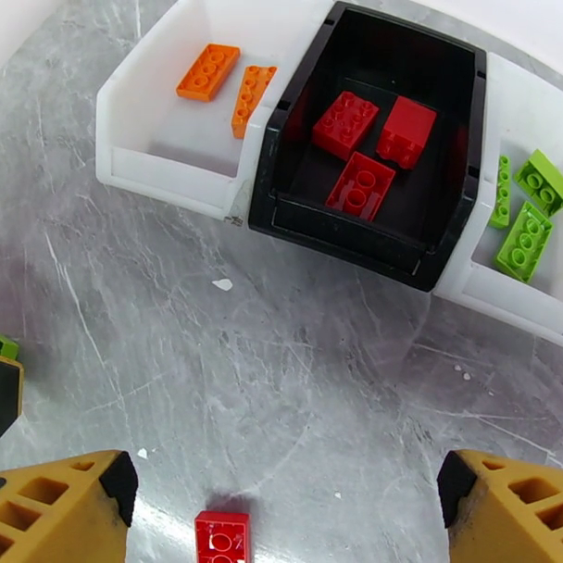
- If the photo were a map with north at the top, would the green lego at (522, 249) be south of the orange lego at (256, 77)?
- Yes
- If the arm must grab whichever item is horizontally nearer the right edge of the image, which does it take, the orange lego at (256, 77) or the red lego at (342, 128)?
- The red lego
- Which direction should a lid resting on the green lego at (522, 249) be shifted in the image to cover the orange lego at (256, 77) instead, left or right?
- Left
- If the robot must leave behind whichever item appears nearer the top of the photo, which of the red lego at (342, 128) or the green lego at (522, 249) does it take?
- The green lego
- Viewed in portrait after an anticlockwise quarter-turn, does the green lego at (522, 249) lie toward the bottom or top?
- Top
